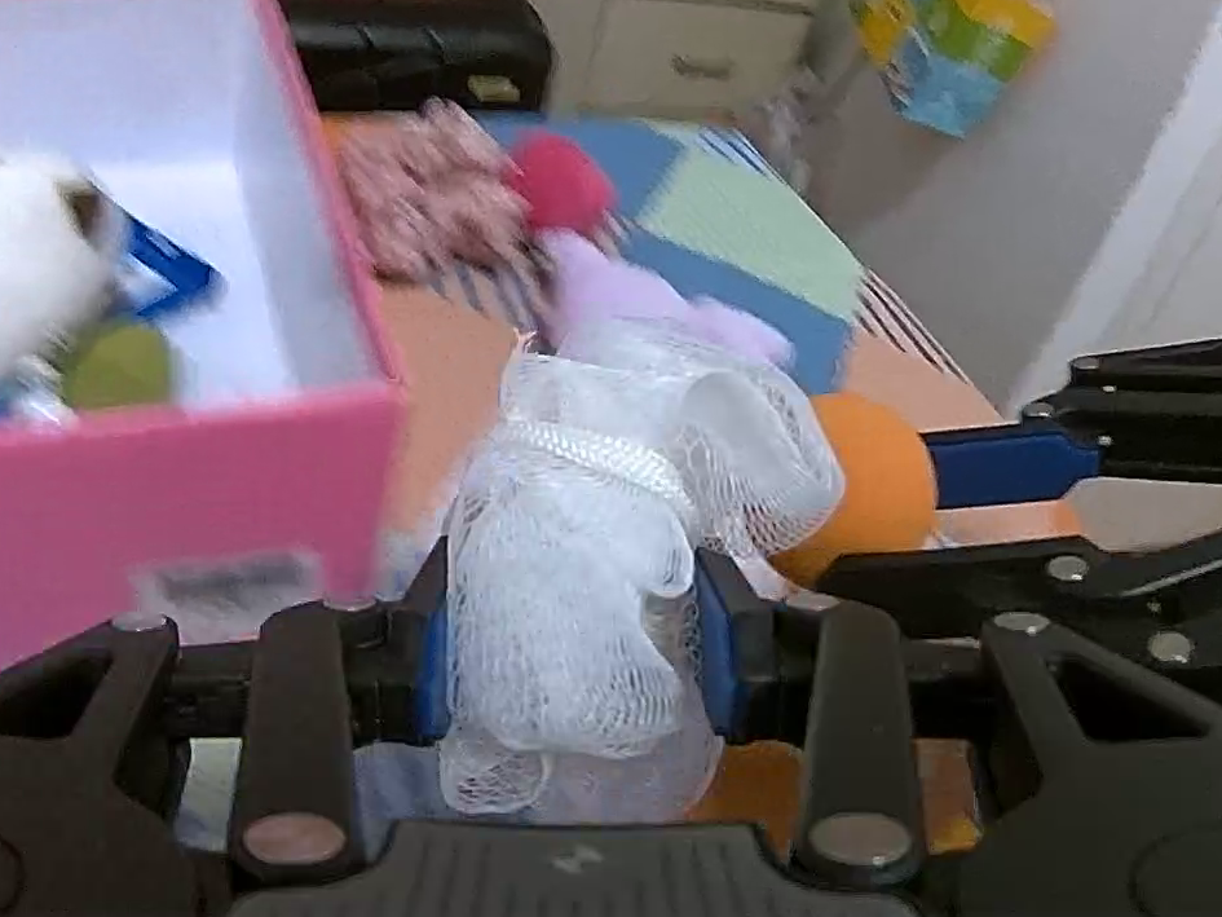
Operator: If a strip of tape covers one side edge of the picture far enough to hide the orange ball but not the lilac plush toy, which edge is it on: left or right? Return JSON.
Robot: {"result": "right"}
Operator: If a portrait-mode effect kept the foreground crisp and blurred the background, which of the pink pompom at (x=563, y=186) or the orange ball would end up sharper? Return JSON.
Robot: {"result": "the orange ball"}
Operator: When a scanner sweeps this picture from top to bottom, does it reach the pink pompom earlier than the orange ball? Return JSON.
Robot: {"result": "yes"}
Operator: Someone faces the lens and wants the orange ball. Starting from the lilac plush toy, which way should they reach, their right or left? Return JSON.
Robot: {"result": "left"}
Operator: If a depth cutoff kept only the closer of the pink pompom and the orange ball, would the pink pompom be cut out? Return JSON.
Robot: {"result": "yes"}
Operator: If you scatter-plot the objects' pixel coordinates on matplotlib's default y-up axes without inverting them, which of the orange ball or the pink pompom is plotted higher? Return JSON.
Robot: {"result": "the orange ball"}
